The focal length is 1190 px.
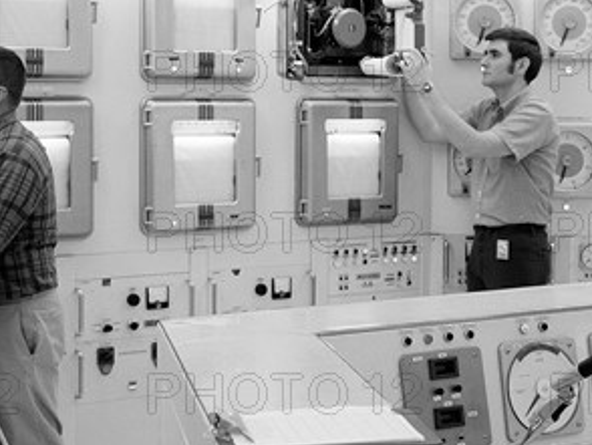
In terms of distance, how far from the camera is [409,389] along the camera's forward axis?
253cm

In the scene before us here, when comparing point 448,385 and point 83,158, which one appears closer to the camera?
point 448,385

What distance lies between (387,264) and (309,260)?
345 millimetres

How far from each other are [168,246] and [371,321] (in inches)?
76.9

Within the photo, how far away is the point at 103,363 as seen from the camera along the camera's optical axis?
4.35m

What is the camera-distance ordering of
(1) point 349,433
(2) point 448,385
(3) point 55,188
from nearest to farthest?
(1) point 349,433 < (2) point 448,385 < (3) point 55,188

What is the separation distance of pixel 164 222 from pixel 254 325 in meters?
1.83

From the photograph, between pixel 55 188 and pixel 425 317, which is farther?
pixel 55 188

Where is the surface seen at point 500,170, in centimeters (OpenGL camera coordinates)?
(76, 20, -443)

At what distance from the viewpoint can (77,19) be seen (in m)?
4.14

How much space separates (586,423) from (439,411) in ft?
1.33

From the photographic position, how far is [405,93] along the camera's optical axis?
4.72 metres

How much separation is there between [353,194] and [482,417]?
2160 millimetres

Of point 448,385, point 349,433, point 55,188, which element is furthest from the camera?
point 55,188

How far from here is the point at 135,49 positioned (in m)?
4.30

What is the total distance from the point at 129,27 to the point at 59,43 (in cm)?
27

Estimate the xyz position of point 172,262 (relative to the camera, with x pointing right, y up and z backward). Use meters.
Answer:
(-0.46, -0.15, -4.44)

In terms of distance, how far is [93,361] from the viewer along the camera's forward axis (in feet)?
14.3

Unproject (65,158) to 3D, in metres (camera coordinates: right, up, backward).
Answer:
(-0.80, 0.23, -4.19)

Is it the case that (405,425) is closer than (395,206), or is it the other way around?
(405,425)

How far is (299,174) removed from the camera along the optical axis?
4.59 meters

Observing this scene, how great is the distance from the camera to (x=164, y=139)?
4327 mm

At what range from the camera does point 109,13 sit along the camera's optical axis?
4243 millimetres
